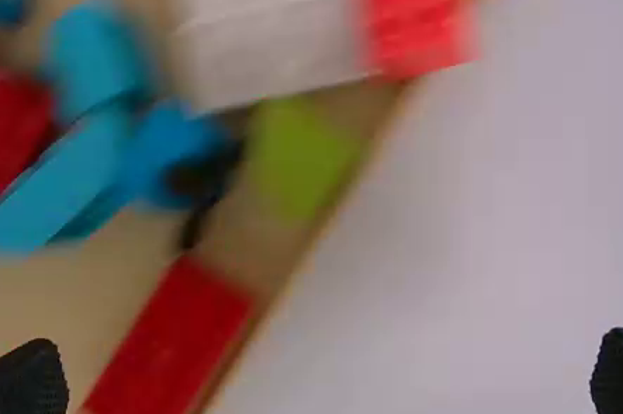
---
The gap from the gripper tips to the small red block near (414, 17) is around 12.0 cm.
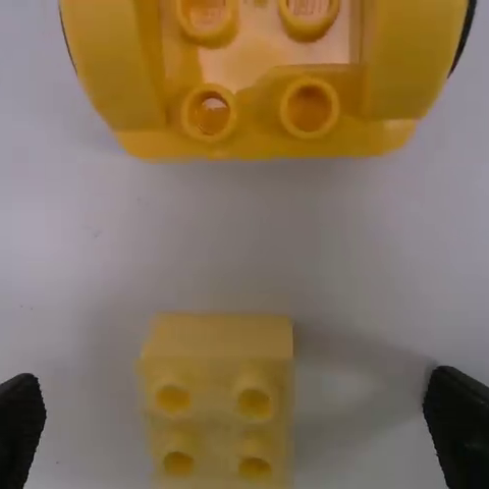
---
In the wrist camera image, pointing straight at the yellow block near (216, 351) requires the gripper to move up.
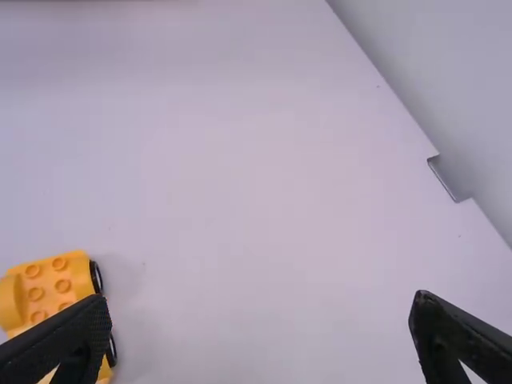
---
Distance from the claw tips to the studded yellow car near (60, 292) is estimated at 17.5 cm.
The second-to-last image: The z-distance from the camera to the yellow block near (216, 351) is 8.2 cm.
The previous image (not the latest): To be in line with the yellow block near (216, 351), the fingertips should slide 0.4 cm to the left.
